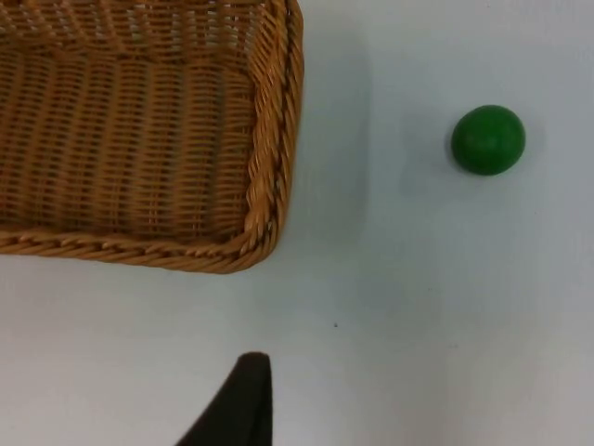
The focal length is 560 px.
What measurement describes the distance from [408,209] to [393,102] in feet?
0.258

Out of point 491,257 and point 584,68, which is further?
point 584,68

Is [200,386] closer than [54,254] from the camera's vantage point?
No

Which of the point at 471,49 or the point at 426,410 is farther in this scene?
the point at 471,49

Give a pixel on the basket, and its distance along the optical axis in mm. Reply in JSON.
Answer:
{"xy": [269, 199], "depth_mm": 308}

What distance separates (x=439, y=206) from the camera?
369mm

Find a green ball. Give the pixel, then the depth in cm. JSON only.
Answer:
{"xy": [488, 140], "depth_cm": 34.1}

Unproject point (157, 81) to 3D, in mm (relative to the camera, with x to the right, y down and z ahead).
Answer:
(-95, -108, 388)

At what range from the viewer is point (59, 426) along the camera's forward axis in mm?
340

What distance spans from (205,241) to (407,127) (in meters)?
0.157

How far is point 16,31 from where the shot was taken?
390 millimetres

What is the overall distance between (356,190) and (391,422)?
0.147 metres

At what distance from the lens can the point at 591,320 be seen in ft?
1.131

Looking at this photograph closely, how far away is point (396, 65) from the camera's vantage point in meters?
0.401

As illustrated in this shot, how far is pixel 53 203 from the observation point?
36.7 cm

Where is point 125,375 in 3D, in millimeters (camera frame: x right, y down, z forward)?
(-104, 83, 347)

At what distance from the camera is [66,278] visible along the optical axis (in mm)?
367

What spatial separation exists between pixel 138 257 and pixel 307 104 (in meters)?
0.168

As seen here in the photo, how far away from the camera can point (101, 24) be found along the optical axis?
1.239ft
